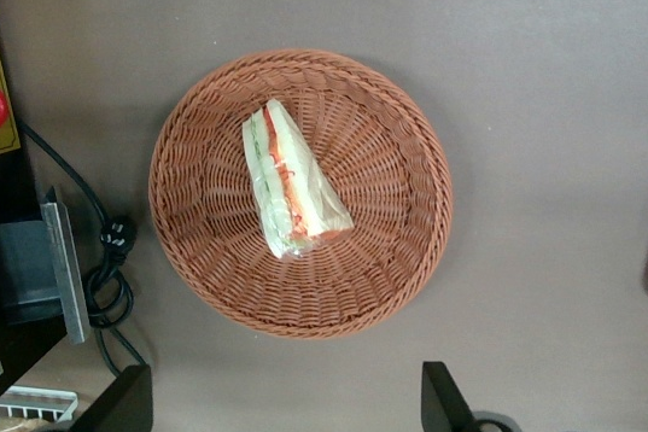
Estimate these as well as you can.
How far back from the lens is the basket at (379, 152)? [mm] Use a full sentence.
From the viewpoint of this photo, the basket at (379, 152) is 472 mm away.
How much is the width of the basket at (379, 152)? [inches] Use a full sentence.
The real-world width of the basket at (379, 152) is close to 11.4 in.
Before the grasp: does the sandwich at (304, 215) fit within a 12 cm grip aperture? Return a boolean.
True
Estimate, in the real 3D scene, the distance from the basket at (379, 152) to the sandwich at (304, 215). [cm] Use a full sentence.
From the basket at (379, 152) to the sandwich at (304, 215) it is 11.0 cm.
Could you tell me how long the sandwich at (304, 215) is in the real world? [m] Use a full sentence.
The estimated length of the sandwich at (304, 215) is 0.139 m.
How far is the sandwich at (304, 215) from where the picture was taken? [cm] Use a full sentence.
From the lens, the sandwich at (304, 215) is about 41.1 cm away.
